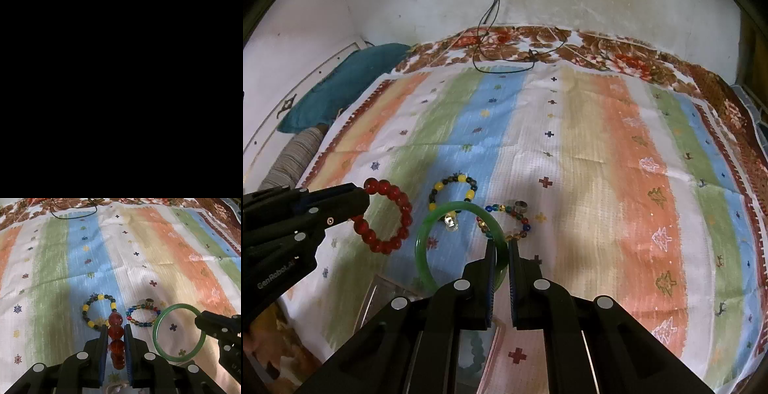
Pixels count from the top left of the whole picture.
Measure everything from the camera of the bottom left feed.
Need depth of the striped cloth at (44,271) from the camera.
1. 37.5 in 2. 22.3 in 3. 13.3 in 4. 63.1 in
3

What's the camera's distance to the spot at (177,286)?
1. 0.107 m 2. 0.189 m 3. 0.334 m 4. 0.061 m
3

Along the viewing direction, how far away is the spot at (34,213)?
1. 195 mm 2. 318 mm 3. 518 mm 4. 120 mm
3

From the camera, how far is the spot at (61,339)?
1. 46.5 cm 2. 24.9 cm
2

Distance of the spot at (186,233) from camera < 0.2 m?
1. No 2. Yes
1

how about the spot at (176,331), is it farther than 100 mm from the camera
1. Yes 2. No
1

